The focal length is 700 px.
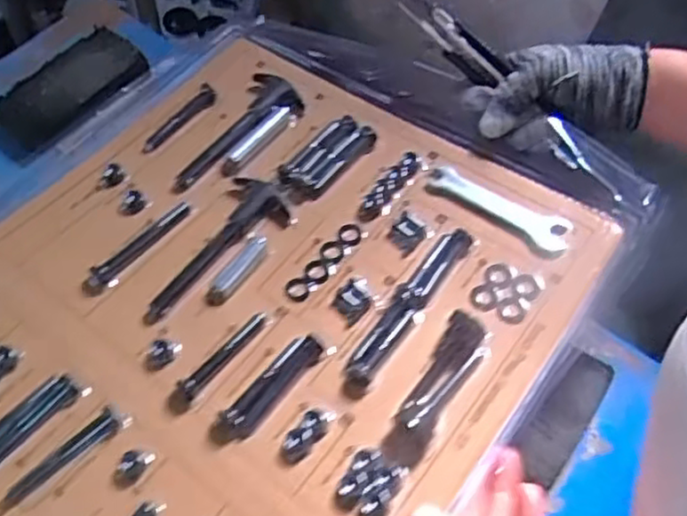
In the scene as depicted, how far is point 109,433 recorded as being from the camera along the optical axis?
17.54 inches

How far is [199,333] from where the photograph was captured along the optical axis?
1.607ft

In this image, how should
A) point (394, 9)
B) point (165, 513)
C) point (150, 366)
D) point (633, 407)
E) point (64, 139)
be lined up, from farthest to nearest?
point (394, 9)
point (64, 139)
point (633, 407)
point (150, 366)
point (165, 513)

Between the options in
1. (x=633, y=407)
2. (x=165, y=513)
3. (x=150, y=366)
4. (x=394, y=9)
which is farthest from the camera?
(x=394, y=9)

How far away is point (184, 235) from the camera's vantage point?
0.532 metres

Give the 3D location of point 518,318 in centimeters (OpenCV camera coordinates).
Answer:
(12.2, 4.2, 48.9)

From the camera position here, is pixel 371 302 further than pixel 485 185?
No

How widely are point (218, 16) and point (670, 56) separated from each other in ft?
4.298

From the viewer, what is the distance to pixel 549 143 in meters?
0.567

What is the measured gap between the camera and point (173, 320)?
1.615 ft

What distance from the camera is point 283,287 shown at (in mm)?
513

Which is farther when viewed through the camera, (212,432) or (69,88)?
(69,88)

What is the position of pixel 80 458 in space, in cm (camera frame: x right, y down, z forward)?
(-16.7, 12.7, 43.7)

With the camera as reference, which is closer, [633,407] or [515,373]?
[515,373]

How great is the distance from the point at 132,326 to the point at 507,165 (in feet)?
1.036

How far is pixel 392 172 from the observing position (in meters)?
0.556

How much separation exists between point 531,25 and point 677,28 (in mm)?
311

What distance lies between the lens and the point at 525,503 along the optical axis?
0.428 m

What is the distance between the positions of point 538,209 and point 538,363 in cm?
12.7

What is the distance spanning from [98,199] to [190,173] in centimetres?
7.6

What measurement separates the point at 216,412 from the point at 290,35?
0.376 m

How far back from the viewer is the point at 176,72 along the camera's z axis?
0.642m

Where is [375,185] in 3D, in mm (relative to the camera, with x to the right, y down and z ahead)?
(25, -57, 546)
